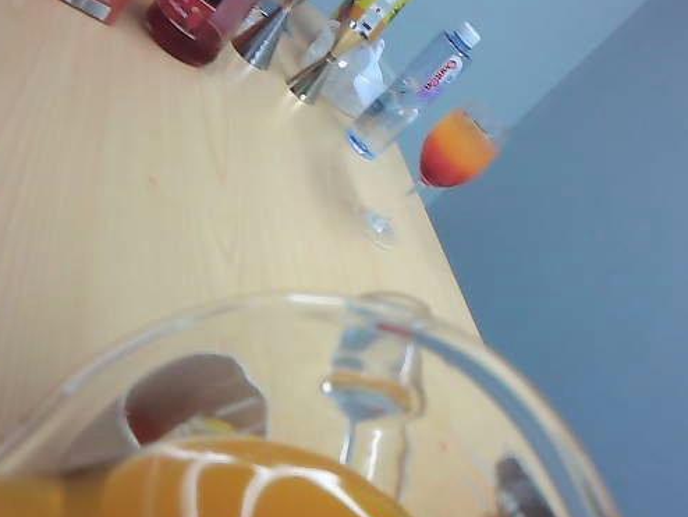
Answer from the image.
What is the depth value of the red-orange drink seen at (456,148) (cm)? roughly 71.7 cm
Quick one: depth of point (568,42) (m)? roughly 2.280 m
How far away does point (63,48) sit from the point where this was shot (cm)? roughly 60.7 cm
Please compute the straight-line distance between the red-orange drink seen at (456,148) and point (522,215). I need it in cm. roughly 165.5 cm
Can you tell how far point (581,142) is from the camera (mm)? roughly 2200 mm
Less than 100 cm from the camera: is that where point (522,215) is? no
